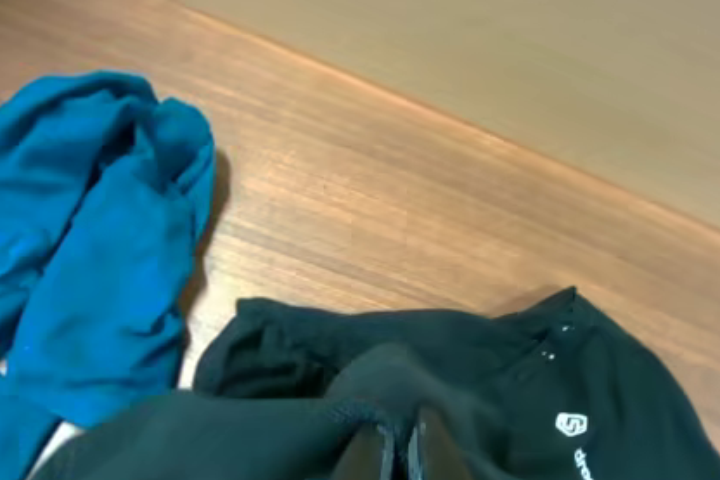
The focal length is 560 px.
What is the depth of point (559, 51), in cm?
53.3
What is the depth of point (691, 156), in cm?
57.5
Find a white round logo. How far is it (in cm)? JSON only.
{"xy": [570, 420], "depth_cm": 42.9}
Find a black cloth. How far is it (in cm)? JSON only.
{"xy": [585, 460], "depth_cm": 41.2}
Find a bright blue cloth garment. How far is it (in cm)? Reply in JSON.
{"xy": [23, 246], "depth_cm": 40.6}
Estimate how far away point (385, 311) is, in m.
0.483
